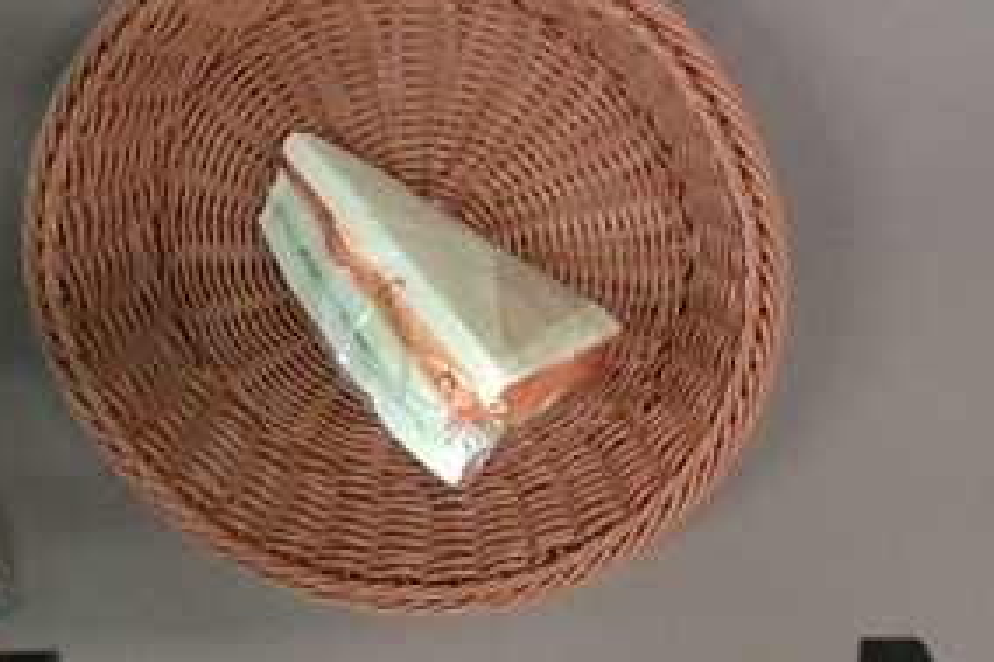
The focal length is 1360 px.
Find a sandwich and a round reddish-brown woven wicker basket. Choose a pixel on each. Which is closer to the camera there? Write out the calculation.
Sandwich: at (428, 306), depth ~ 47.1 cm
Round reddish-brown woven wicker basket: at (180, 92), depth ~ 53.7 cm
Depths: 47.1 < 53.7
Answer: sandwich
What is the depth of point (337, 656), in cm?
64.0
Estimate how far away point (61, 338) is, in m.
0.53
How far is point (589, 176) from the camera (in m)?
0.55
